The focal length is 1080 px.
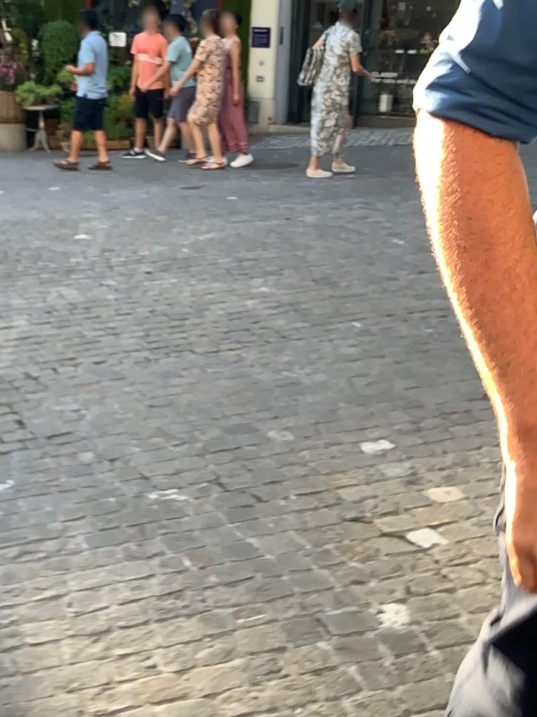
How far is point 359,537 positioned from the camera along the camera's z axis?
298 cm

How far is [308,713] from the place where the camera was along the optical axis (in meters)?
2.20

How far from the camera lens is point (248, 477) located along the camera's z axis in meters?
3.38

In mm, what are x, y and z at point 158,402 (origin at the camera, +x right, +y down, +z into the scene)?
(-418, 167, 4073)

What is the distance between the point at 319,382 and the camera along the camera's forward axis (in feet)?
14.2

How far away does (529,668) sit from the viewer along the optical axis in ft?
4.04

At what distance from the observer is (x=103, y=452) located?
3.59 m

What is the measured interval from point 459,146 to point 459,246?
0.09m

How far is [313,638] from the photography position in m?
2.47

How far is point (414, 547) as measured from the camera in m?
2.93

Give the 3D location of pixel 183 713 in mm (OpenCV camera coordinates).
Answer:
(-172, 716, 2180)

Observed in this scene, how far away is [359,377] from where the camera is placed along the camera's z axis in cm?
438

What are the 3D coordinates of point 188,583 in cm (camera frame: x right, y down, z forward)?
(-20, 57, 272)
